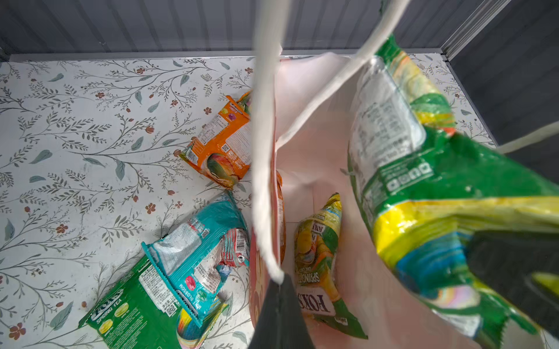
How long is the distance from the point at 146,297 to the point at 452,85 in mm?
857

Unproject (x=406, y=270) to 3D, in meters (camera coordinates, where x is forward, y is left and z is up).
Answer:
(0.081, -0.052, -0.037)

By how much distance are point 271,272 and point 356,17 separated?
63.5 cm

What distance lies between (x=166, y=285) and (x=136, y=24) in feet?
1.64

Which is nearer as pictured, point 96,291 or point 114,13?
point 96,291

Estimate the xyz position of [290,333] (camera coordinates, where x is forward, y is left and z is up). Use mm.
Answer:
(62, -3, -47)

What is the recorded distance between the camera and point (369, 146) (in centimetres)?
9.1

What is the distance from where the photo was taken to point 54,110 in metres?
0.37

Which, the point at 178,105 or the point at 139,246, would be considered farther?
the point at 178,105

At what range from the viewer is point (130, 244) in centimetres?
31.8

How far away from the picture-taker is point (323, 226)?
28.6 cm

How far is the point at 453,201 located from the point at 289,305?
2.73 inches

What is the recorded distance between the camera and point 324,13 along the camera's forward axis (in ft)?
1.60

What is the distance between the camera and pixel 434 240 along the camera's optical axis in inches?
2.94

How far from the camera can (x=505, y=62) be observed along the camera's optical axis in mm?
535

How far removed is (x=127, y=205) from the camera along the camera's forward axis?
337 mm

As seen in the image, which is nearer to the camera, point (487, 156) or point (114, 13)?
point (487, 156)

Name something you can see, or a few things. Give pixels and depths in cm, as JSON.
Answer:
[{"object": "teal packet", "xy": [199, 251], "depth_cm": 28.2}, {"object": "orange packet", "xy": [223, 142], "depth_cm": 34.7}]
